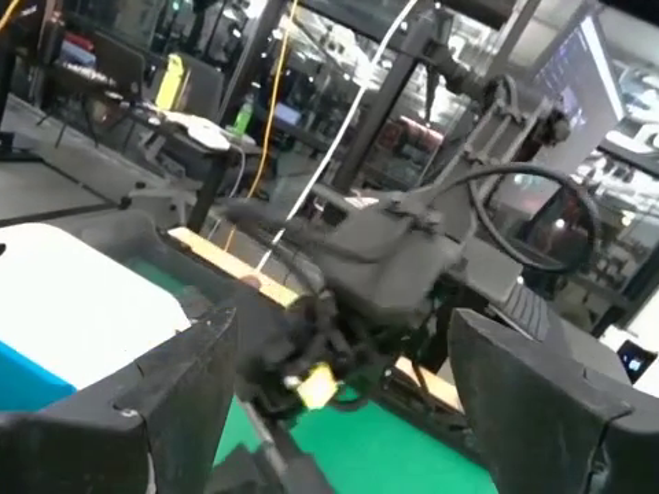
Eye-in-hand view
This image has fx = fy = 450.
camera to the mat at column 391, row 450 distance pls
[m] 0.50
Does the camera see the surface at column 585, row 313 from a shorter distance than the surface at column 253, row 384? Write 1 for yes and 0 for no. 0
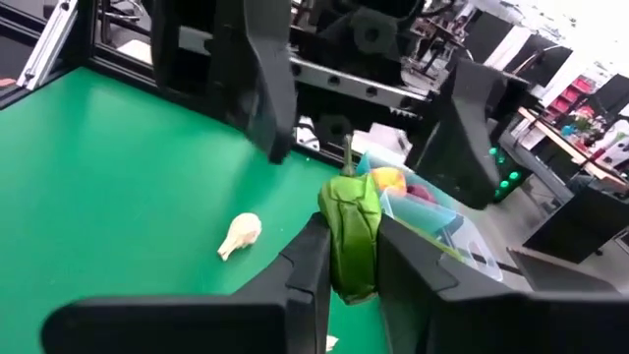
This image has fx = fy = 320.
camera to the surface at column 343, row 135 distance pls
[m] 0.19
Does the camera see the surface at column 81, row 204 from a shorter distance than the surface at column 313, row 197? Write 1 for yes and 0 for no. 1
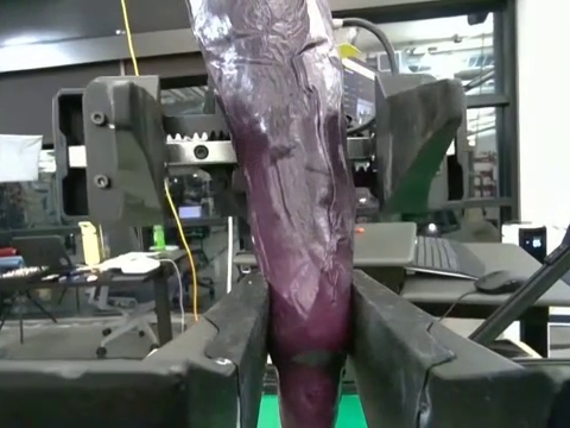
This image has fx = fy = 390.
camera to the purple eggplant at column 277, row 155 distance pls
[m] 0.09
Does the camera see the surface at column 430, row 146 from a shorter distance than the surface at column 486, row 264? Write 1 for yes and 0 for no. 1
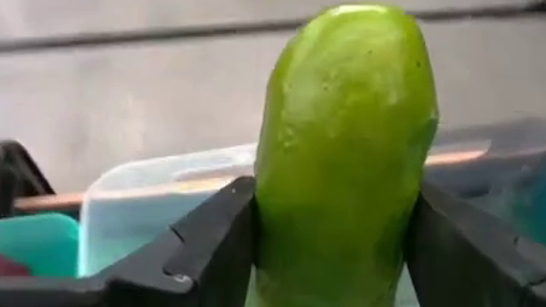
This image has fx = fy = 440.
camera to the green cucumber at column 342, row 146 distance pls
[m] 0.09
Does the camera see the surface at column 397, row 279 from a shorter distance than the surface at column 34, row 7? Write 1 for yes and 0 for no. 1
